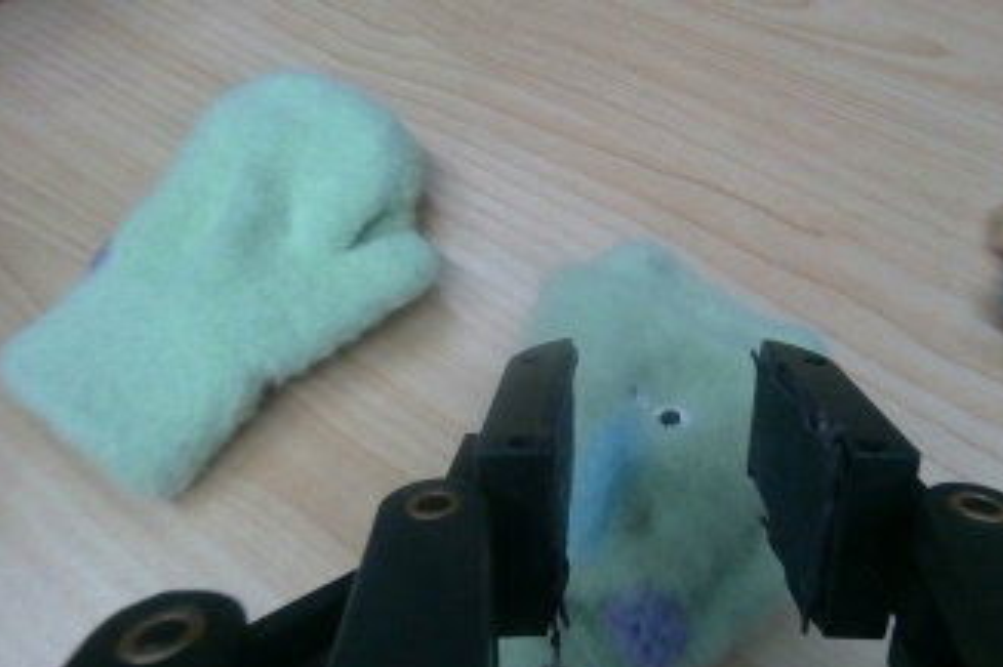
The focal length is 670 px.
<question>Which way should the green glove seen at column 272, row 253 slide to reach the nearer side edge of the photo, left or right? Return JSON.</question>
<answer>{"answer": "left"}</answer>
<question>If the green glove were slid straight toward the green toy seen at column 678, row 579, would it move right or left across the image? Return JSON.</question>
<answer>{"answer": "right"}</answer>
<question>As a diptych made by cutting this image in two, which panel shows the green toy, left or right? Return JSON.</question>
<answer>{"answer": "right"}</answer>
